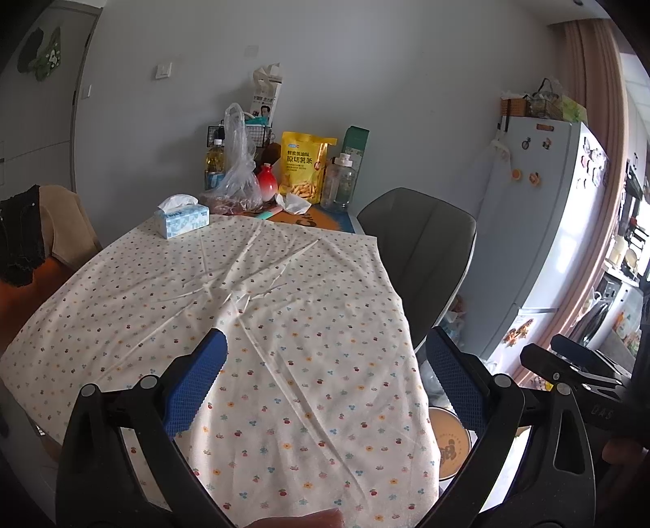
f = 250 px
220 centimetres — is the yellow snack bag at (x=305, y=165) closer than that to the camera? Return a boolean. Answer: True
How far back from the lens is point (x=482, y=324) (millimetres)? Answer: 1067 millimetres
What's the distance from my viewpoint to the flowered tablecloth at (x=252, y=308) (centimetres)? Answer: 39.2 centimetres
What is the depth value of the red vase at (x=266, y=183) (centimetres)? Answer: 86.5 centimetres
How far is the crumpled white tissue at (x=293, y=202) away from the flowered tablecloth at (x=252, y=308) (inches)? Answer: 23.4 inches
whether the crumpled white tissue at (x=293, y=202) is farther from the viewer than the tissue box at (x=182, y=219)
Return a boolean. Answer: True
